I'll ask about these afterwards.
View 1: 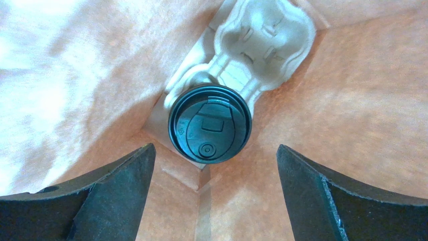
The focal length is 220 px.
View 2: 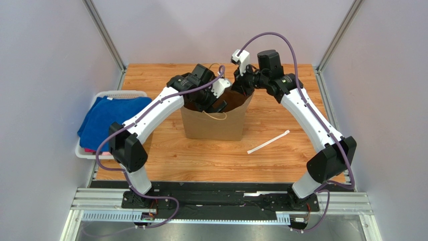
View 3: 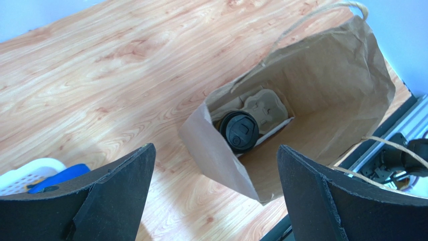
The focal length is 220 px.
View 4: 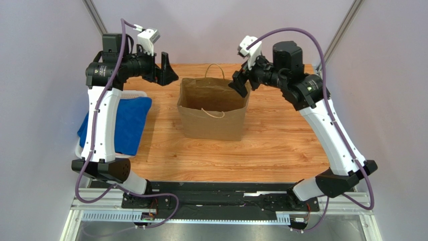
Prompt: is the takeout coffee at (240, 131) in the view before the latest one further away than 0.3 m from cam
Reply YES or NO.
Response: YES

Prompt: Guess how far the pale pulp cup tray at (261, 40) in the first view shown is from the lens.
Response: roughly 0.298 m

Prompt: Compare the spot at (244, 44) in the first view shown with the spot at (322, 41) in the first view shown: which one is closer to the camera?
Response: the spot at (322, 41) in the first view shown

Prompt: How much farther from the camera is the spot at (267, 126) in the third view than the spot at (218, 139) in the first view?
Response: 0.314 m

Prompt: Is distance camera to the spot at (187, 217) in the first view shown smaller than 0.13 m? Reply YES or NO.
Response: NO

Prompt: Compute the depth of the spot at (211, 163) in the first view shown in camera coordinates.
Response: roughly 0.231 m

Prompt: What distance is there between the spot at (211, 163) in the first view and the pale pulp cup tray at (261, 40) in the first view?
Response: roughly 0.183 m

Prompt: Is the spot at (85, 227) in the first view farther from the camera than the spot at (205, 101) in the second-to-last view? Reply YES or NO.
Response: NO

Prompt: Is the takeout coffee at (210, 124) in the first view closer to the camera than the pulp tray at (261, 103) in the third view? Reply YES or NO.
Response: YES

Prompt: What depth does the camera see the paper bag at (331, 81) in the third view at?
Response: roughly 0.384 m

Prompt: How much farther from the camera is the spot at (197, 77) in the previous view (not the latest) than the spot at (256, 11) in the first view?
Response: 0.295 m

